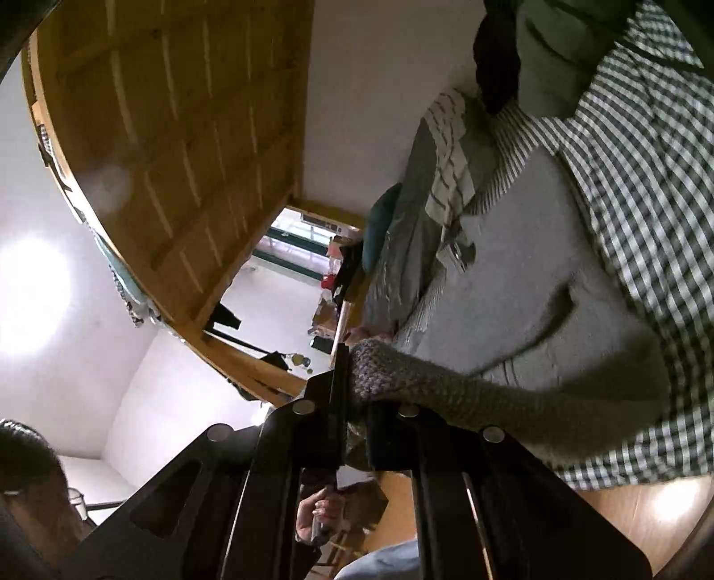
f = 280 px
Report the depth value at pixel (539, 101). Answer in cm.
approx. 22.0 cm
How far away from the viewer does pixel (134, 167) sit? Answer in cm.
approx. 53.2 cm
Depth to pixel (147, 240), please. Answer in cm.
approx. 70.4 cm
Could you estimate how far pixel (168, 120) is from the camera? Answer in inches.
approx. 22.3 in
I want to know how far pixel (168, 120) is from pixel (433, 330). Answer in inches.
approx. 37.1 in
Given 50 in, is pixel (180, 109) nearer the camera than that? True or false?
true
